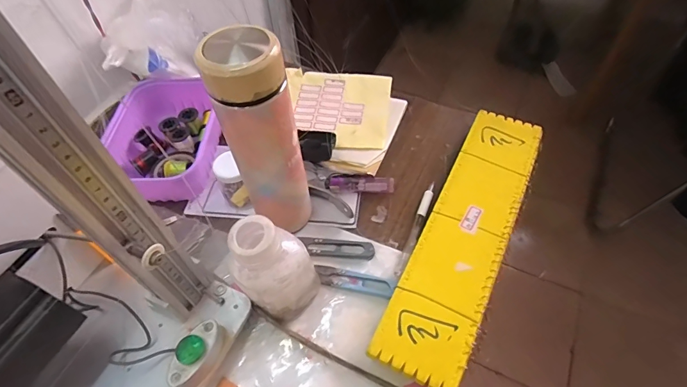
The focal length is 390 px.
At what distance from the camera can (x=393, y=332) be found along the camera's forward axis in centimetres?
35.3

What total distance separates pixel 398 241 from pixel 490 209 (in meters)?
0.107

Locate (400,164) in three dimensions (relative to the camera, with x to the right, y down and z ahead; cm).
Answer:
(7.4, -3.8, 50.2)

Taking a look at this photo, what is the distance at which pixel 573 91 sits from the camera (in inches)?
61.97

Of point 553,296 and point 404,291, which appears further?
point 553,296

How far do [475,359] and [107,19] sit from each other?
1.047 m

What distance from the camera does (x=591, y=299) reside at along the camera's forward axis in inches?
42.40

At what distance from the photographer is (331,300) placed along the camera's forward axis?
39.7cm

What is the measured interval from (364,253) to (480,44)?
1528 mm

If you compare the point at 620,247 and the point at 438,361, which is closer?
the point at 438,361

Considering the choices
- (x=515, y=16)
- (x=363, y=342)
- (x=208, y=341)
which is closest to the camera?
(x=208, y=341)

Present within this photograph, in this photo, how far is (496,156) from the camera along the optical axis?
0.474 meters

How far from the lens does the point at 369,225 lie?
1.470 feet

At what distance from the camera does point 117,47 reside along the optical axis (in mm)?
508

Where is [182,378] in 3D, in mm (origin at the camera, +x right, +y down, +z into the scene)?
(-131, 151, 316)

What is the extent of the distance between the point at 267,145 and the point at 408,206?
0.658ft

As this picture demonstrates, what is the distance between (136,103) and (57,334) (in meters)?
0.325

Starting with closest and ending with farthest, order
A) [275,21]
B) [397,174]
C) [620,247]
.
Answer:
[397,174], [275,21], [620,247]

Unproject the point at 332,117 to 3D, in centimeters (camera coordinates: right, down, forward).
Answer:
(-1.6, -10.8, 55.1)

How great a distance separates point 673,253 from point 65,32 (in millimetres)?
1464

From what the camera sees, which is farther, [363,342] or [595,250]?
[595,250]

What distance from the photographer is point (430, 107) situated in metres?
0.556

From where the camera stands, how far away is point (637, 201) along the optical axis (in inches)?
46.05
